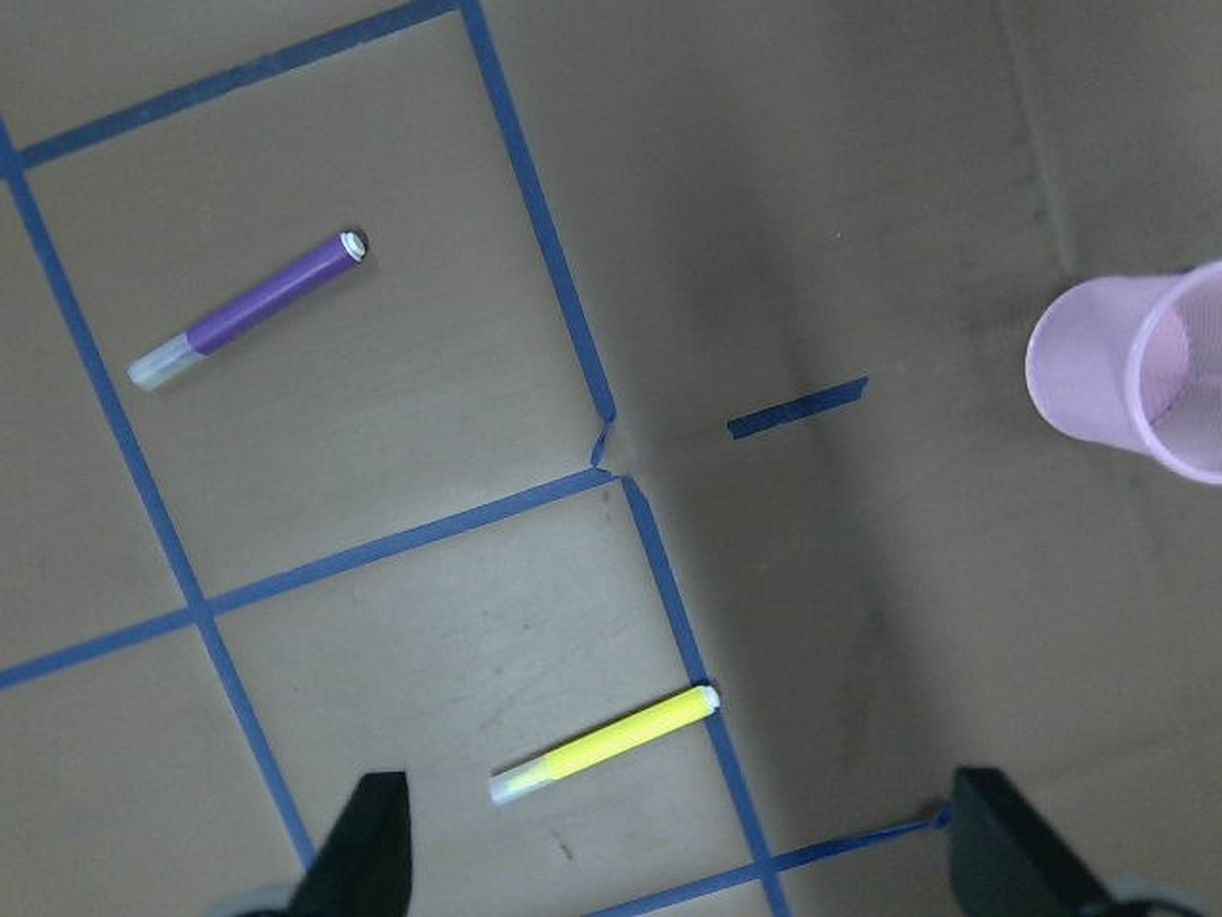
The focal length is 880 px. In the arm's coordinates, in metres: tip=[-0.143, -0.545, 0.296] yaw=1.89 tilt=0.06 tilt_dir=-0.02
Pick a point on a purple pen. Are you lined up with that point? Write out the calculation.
Purple pen: pixel (340, 253)
Going straight down, the gripper lands at: (651, 478)
Gap right in the picture ≈ -0.150 m
Gap up in the picture ≈ 0.116 m
Picture right, in the arm's axes = (cos(yaw), sin(yaw)) = (cos(1.89), sin(1.89)) = (-0.314, 0.949)
Picture up, in the arm's axes = (-sin(yaw), cos(yaw)) = (-0.949, -0.314)
Move = gap right × picture right + gap up × picture up = -0.150 × (-0.314, 0.949) + 0.116 × (-0.949, -0.314) = (-0.063, -0.179) m
New position = tip + move = (-0.143, -0.545) + (-0.063, -0.179) = (-0.206, -0.724) m
Distance to move = √((-0.063)² + (-0.179)²) = 0.190 m
Lined up (within 0.02 m)? 0.190 ≥ 0.02, so no
